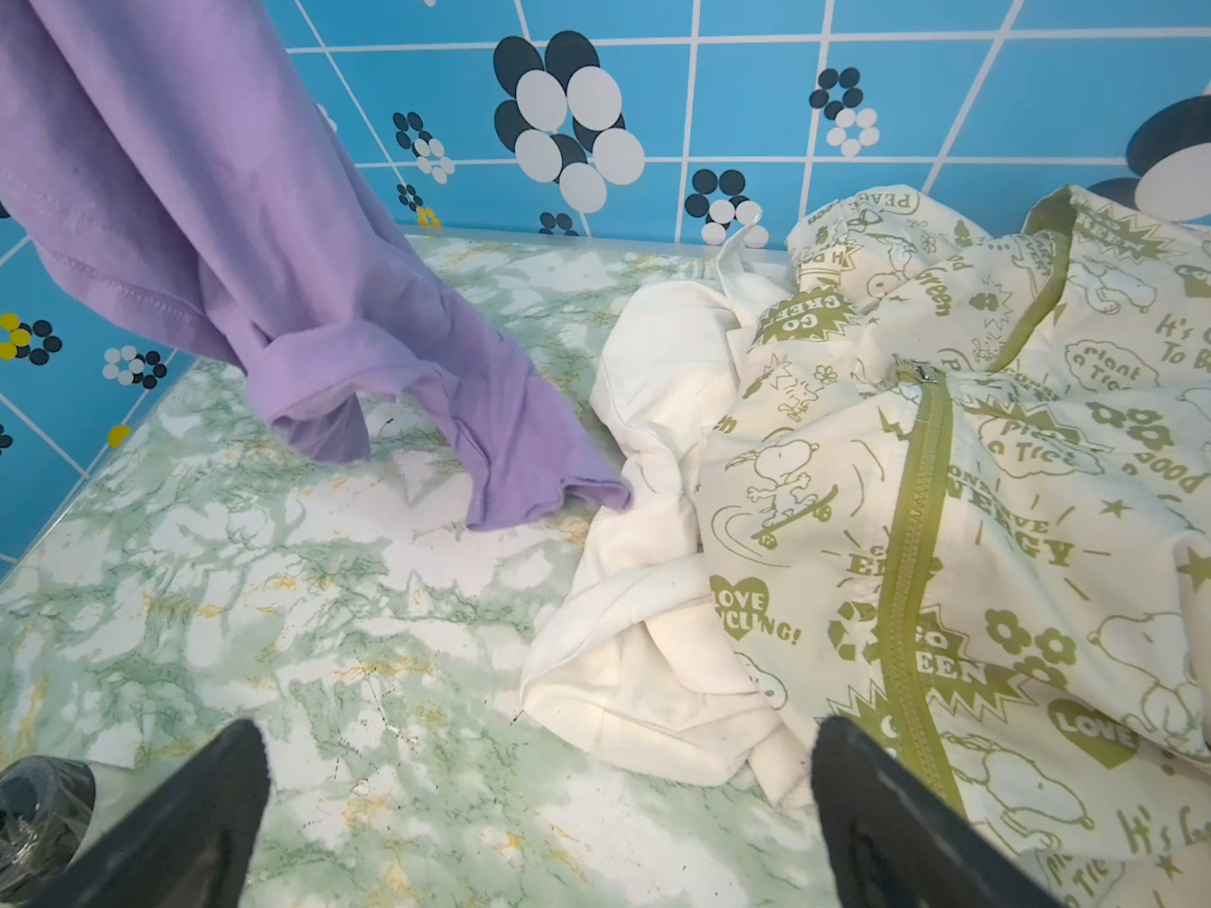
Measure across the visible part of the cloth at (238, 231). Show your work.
Real size ≈ 14.2 cm
Opposite edges: (114, 322), (344, 155)
Apparent size = sqrt((344 - 114)^2 + (322 - 155)^2) = 284 px
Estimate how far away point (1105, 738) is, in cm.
23.3
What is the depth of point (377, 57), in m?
0.598
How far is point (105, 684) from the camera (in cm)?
46.3
